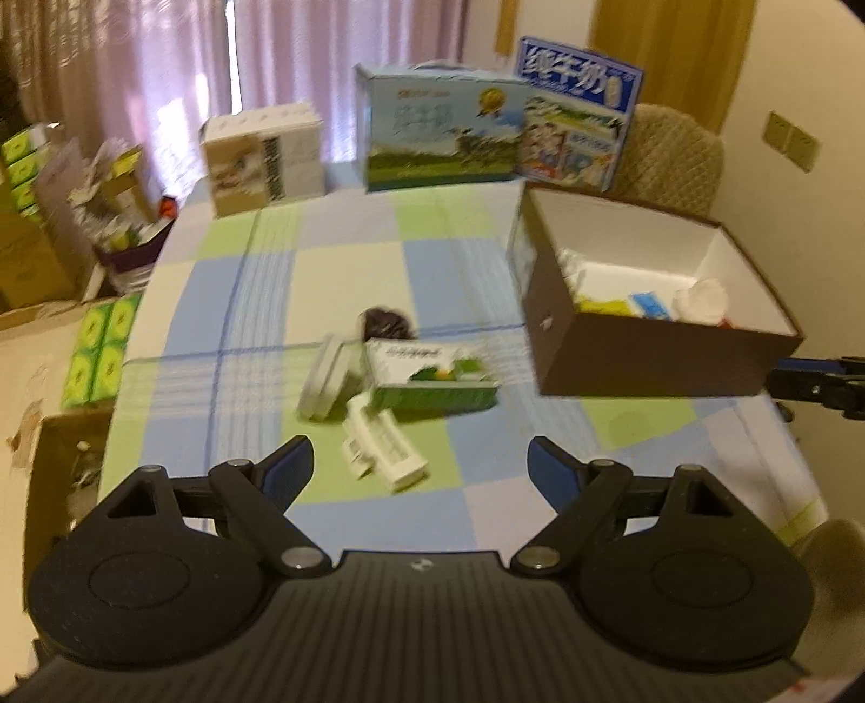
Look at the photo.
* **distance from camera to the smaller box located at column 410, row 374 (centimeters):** 33.6
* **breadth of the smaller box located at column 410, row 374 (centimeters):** 6.3
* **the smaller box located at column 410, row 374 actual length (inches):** 4.6
